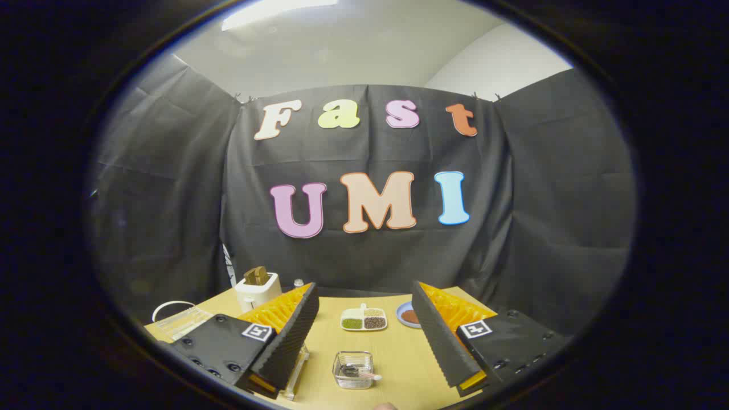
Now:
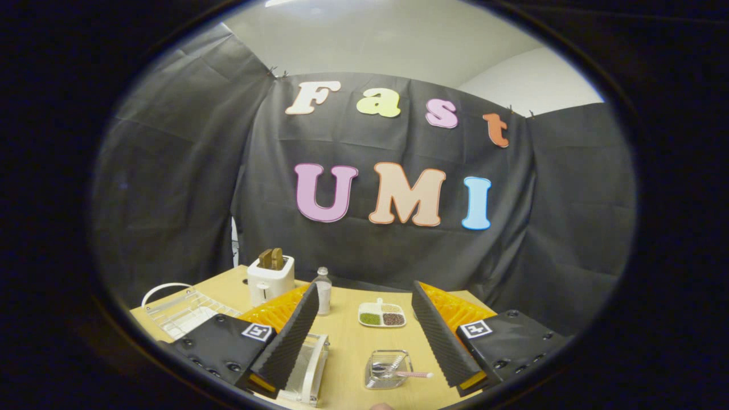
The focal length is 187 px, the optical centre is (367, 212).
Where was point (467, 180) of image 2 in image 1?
[438, 176]
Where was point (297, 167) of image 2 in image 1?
[272, 190]
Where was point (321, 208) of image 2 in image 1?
[299, 225]
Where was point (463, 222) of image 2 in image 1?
[440, 218]
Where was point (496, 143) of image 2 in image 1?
[464, 133]
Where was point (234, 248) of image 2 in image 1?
[230, 271]
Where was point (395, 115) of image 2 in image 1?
[355, 124]
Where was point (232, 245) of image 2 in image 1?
[228, 268]
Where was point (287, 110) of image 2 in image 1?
[255, 136]
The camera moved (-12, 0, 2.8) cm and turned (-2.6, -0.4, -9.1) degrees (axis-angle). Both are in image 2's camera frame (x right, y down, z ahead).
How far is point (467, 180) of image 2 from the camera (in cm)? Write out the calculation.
Same point in image 1: (438, 176)
Lens distortion: too large to triangulate
Estimated depth ≈ 84.5 cm
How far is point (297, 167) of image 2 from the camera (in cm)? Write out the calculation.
Same point in image 1: (272, 190)
Lens distortion: too large to triangulate
Estimated depth ≈ 87.0 cm
